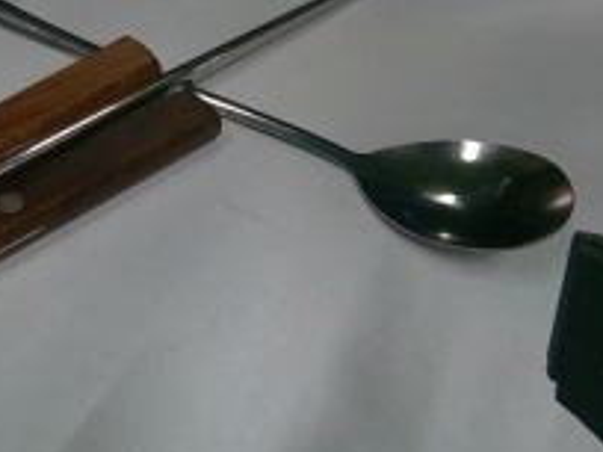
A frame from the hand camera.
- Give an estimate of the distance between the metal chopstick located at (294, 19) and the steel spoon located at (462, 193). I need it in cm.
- 9.0cm.
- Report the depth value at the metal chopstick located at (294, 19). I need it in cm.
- 22.0cm.
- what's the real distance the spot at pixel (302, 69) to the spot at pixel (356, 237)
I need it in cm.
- 6.6cm.
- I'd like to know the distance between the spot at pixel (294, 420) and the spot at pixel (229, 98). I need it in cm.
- 9.8cm.
